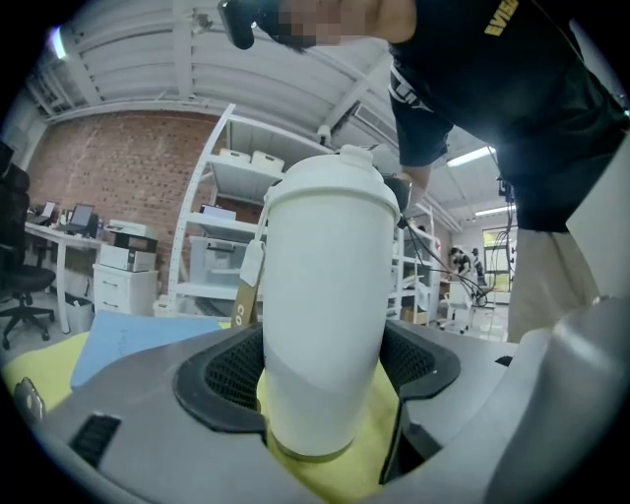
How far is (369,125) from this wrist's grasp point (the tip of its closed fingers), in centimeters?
221.6

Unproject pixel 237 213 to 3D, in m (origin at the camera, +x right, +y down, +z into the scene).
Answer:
(-0.846, -0.387, 1.412)

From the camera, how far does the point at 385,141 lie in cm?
171.0

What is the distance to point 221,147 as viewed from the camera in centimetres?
132.3

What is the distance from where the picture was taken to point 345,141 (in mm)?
1822

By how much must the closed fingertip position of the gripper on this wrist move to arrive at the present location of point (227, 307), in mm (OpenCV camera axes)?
(-760, 420, 962)

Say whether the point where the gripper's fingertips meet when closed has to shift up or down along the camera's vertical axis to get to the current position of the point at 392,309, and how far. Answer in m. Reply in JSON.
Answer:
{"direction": "down", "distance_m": 0.534}

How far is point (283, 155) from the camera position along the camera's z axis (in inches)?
51.75

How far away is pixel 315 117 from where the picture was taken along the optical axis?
1734 millimetres

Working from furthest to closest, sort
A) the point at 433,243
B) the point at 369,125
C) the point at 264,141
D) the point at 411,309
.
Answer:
the point at 433,243 → the point at 411,309 → the point at 369,125 → the point at 264,141

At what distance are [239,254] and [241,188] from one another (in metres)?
0.68

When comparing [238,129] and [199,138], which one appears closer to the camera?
[238,129]

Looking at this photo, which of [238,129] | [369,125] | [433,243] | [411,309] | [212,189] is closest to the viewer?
[238,129]

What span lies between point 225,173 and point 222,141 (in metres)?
0.88

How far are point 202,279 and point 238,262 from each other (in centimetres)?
26.0

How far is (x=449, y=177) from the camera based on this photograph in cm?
242.3

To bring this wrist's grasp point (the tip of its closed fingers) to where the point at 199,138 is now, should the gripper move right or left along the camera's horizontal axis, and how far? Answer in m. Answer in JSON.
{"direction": "left", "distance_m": 1.402}

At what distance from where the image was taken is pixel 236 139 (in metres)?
1.08

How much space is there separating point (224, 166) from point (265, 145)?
1.717 feet

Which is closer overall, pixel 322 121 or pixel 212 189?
pixel 212 189

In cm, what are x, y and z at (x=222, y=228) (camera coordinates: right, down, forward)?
(-61.9, -13.8, 85.7)

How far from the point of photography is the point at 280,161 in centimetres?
105.5

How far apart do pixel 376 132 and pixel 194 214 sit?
7.225ft

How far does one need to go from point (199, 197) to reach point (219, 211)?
51.6 centimetres

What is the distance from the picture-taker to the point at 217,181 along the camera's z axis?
1076mm

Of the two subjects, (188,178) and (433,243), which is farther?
(433,243)

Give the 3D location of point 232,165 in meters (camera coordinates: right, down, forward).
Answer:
(-0.577, -0.565, 0.835)
